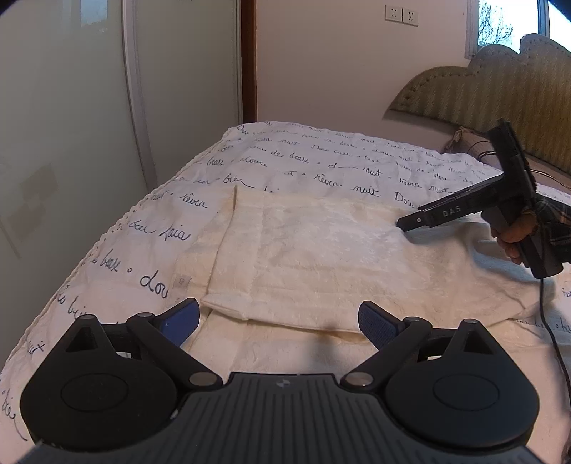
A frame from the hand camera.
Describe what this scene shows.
A bed with a white patterned sheet has a beige blanket spread over it. A black gripper is in the foreground, and another black robotic gripper is at the right by the blanket. Grey panels stand on the left, and part of a window shows at the upper right.
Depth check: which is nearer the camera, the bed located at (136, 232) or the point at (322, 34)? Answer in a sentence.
The nearer one is the bed located at (136, 232).
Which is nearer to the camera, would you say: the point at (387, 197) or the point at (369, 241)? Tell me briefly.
Looks like the point at (369, 241).
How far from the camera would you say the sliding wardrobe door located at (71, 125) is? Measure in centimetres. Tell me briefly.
About 43.2 cm from the camera.
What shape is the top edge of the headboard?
It is curved, with a wavy outline.
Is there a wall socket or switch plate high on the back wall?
Yes, near the top.
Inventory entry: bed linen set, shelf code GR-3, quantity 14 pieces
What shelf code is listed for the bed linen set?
GR-3
